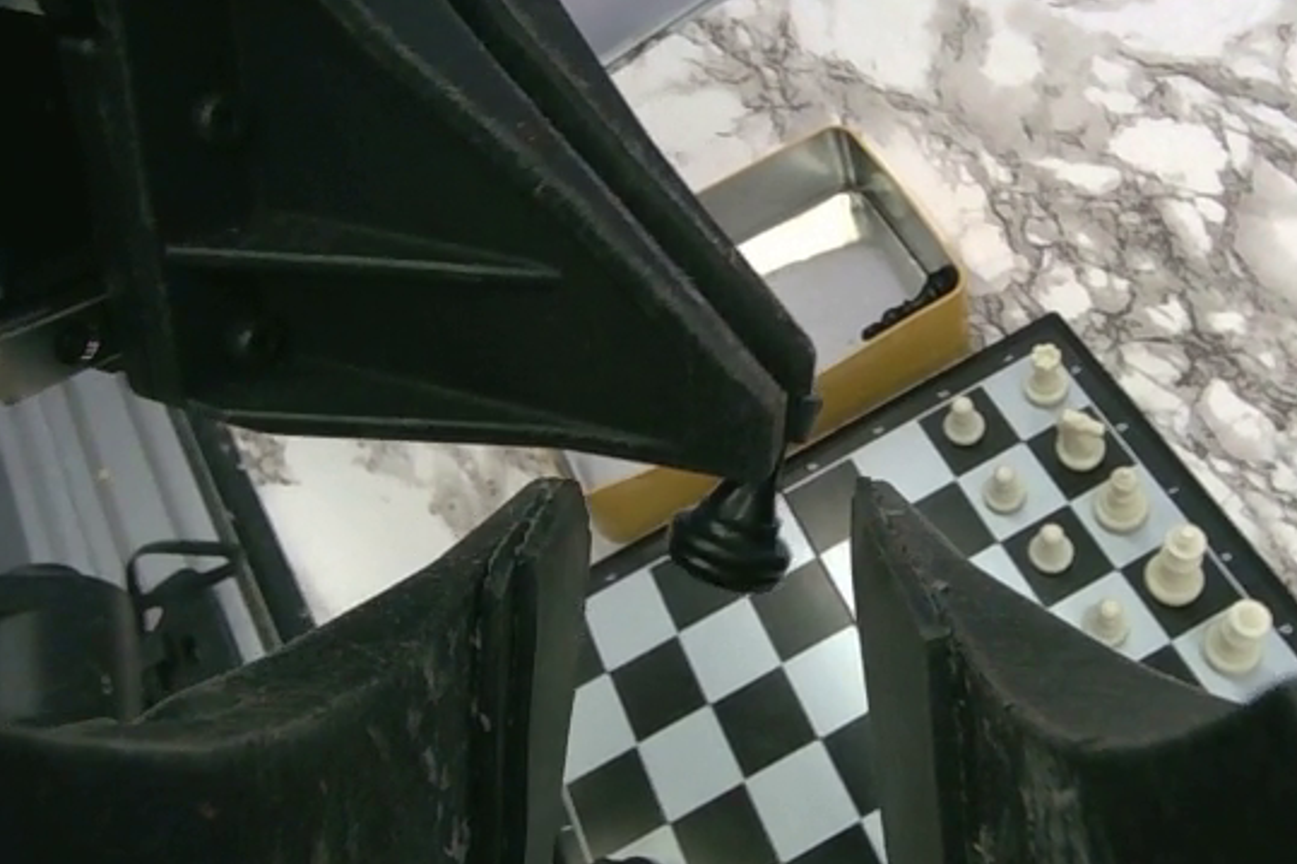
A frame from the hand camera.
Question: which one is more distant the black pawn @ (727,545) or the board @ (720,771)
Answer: The board is further away.

